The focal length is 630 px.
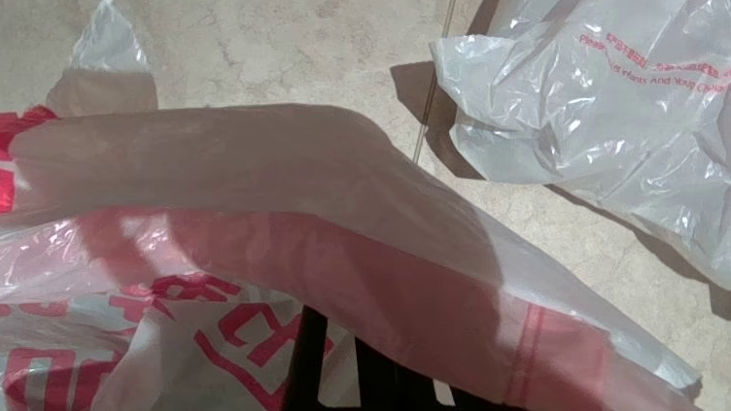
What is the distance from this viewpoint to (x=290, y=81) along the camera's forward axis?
1.226ft

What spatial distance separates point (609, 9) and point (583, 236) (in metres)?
0.149

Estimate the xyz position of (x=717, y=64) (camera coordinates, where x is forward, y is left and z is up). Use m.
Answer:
(0.300, -0.159, 0.064)

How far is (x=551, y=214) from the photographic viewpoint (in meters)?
0.388

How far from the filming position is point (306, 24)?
37.6 centimetres

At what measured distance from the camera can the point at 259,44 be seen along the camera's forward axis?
14.65 inches

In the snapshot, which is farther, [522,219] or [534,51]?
[522,219]

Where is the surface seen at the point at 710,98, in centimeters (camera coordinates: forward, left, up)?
(30.5, -15.9, 4.9)

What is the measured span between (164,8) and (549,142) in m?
0.230

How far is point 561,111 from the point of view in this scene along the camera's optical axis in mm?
284

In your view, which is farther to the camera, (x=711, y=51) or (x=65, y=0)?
(x=65, y=0)

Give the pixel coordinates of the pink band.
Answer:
(380, 273)

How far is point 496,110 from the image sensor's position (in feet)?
0.943

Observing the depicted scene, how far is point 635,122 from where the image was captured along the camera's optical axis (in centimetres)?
30.0

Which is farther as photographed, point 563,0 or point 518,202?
point 518,202

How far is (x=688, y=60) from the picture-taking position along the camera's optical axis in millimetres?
299

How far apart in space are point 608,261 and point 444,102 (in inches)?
5.45

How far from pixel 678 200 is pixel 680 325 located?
0.103 metres
